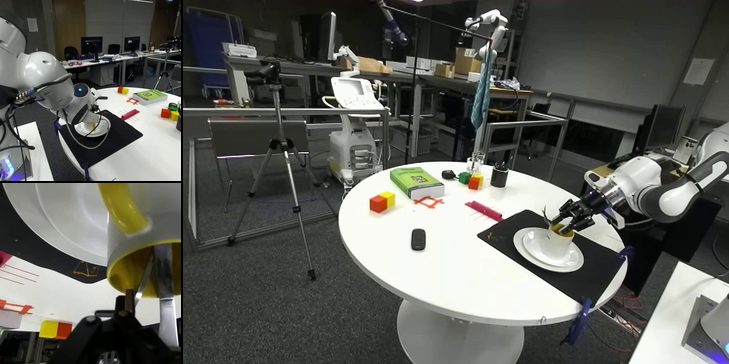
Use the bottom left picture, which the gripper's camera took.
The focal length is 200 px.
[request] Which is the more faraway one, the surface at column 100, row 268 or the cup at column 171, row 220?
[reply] The surface at column 100, row 268 is further away.
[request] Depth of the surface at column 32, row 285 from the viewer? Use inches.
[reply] That's 18.6 in.
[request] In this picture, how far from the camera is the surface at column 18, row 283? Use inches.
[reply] Roughly 18.5 in.
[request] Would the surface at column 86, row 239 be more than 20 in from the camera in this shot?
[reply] no
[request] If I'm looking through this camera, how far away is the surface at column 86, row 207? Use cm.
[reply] It's roughly 21.3 cm from the lens.
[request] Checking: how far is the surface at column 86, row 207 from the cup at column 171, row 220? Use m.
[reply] 0.117 m
